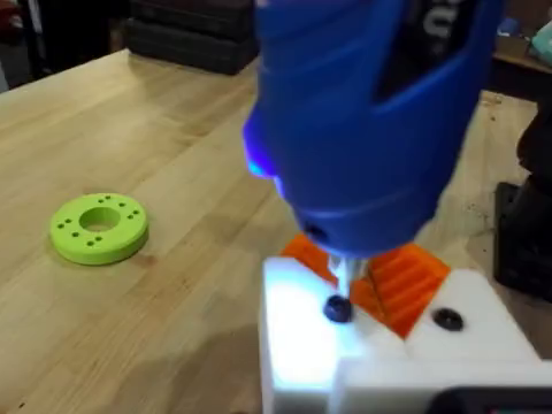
Of pixel x=501, y=138 and pixel x=550, y=263, the one farther from the camera is pixel x=501, y=138.
Of pixel x=106, y=129 and pixel x=491, y=154, the one farther from the camera is pixel x=491, y=154.
Of pixel x=521, y=182 and pixel x=246, y=271, the one farther from the camera is pixel x=521, y=182.
Seen from the camera, pixel x=545, y=193 lies at a depth of 42.7 cm.
Taking depth into account, pixel x=246, y=271 and pixel x=550, y=263 are 30.6 cm apart.
